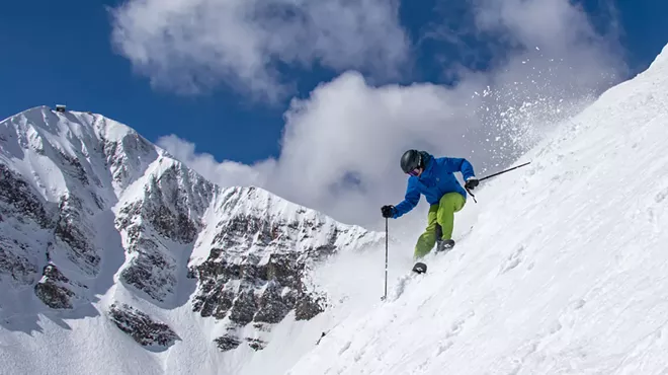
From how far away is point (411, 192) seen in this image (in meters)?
13.0

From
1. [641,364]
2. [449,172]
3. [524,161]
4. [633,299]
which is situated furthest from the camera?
[524,161]

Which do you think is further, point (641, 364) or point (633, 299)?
point (633, 299)

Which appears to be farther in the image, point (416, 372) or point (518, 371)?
point (416, 372)

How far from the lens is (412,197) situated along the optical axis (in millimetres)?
13172

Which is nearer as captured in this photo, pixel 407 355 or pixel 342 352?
pixel 407 355

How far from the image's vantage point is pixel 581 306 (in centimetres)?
484

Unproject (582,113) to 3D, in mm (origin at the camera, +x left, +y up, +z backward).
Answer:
(-6509, 1949, -15578)

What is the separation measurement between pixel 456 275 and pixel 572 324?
3.81 m

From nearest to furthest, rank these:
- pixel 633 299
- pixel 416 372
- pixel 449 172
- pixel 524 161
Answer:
pixel 633 299, pixel 416 372, pixel 449 172, pixel 524 161

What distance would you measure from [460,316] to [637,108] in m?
6.19

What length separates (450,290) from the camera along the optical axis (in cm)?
793

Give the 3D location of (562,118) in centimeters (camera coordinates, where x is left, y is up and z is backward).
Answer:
(-792, 240, -2062)

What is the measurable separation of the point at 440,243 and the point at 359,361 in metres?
3.81

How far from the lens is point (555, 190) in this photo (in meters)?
8.87

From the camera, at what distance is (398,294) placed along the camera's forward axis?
10375 mm

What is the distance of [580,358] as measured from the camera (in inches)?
166

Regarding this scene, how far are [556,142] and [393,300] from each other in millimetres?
5491

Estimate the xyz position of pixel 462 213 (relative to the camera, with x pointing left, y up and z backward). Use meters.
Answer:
(-3.43, -0.69, -15.95)

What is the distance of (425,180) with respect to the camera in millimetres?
12508

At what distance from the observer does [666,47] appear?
17688mm

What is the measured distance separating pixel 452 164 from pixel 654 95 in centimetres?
392

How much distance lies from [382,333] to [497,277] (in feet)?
7.74
